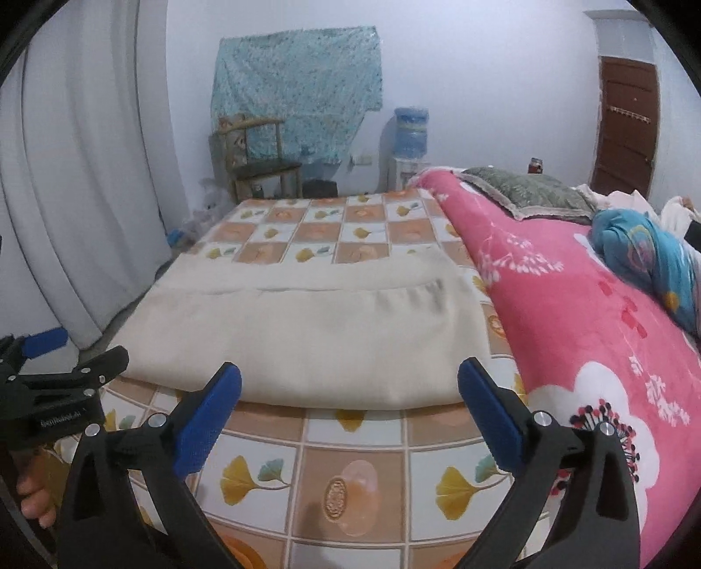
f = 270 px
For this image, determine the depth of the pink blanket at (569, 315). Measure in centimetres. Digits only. 28.1
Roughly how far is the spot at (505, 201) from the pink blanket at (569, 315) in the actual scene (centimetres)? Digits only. 41.2
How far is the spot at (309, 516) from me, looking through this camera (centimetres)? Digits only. 16.5
